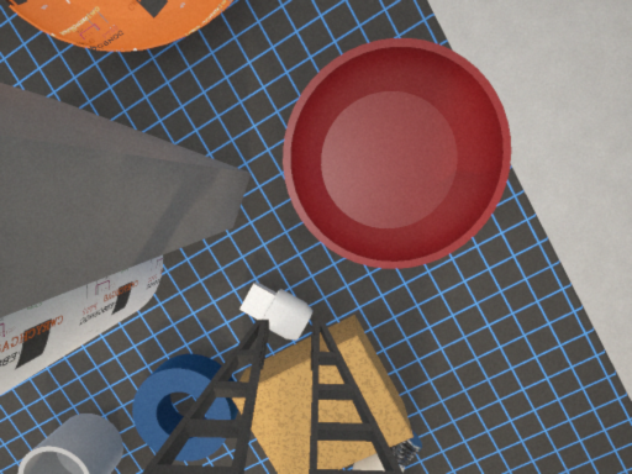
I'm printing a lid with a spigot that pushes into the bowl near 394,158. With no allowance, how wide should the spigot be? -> approx. 10.5 cm
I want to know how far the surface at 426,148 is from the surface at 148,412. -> approx. 23.0 cm
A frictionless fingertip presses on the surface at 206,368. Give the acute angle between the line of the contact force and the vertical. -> approx. 90 deg
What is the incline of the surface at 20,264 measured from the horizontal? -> approx. 90 deg
